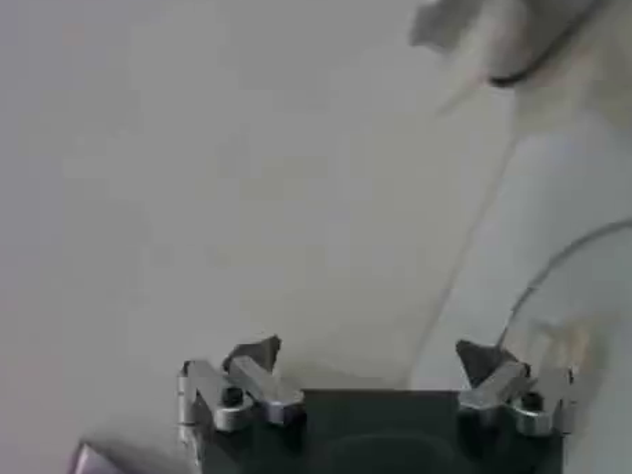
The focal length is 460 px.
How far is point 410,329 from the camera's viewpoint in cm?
69.0

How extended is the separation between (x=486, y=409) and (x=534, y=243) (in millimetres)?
410

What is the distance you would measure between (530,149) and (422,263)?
217 mm

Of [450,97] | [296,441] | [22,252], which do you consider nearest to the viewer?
[296,441]

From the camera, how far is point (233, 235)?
2.165 ft

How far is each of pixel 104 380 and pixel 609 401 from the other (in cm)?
66.4

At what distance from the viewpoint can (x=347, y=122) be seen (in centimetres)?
62.7

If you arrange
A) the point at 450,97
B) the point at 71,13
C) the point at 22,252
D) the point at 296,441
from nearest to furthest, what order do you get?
the point at 296,441 < the point at 450,97 < the point at 71,13 < the point at 22,252

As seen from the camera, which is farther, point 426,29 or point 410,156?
point 410,156

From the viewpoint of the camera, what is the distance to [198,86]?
0.617 m

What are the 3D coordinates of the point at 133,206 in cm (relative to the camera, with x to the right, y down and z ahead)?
(-25.2, -4.3, 65.2)

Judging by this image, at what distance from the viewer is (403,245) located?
2.175 feet

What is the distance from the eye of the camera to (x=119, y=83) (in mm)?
614

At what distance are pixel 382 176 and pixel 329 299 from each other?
196mm

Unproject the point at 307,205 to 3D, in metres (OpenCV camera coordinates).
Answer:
(-0.010, -0.045, 0.651)

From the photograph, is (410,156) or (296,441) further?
(410,156)

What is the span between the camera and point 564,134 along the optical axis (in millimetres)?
494

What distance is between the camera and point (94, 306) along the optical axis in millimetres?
683

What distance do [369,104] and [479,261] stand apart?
10.34 inches

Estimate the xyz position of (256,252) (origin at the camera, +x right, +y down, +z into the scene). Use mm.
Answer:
(-84, 22, 665)

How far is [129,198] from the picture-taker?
650 millimetres

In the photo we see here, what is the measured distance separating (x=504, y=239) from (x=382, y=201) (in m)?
0.177

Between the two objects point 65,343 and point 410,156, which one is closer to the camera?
point 410,156
